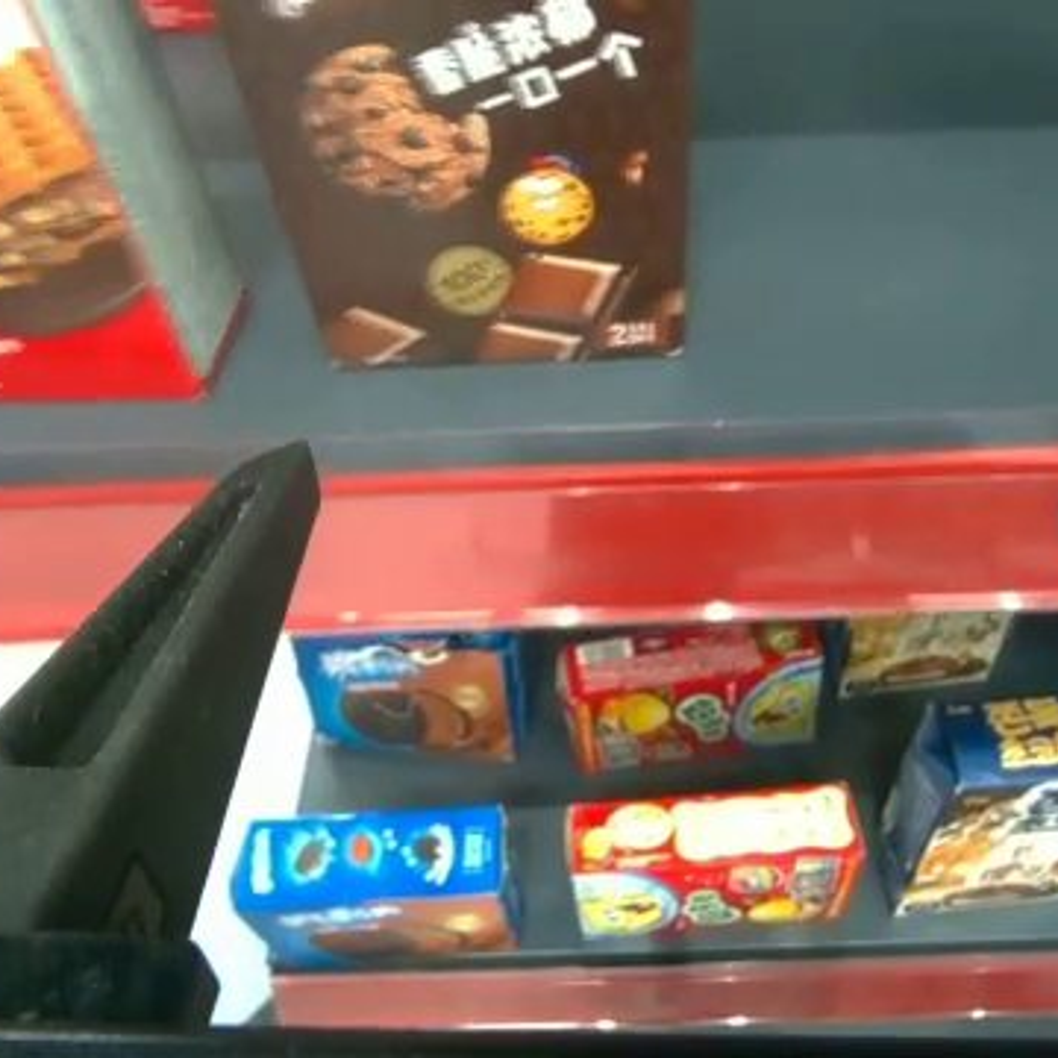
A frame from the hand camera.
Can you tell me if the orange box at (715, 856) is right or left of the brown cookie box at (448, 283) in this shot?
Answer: right
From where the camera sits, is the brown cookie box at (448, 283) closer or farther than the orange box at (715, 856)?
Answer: closer
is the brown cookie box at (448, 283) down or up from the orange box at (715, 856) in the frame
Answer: up
